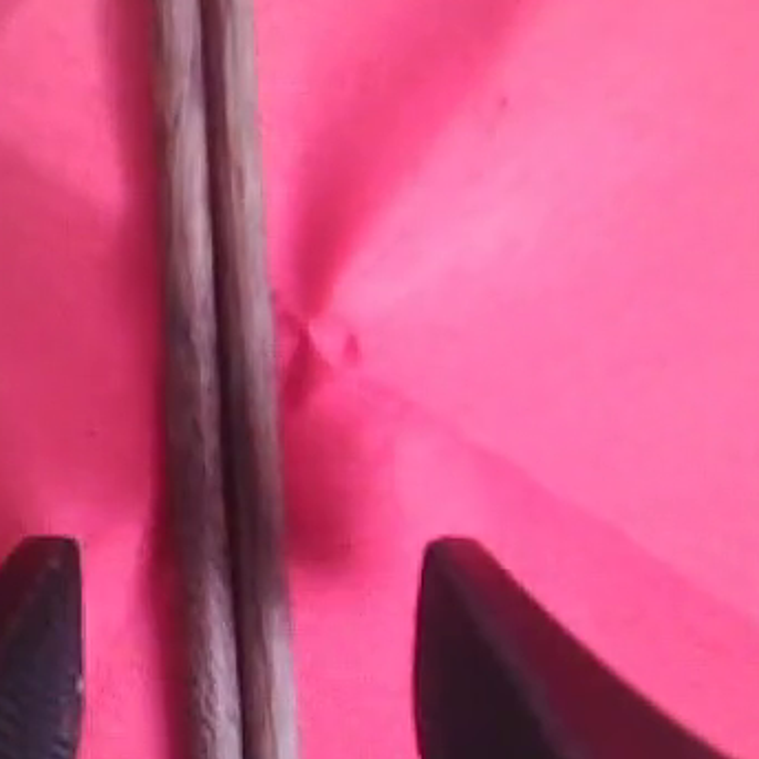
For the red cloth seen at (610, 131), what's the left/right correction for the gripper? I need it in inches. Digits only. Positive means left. -1.6
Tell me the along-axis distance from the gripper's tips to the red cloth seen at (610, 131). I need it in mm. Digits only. 26
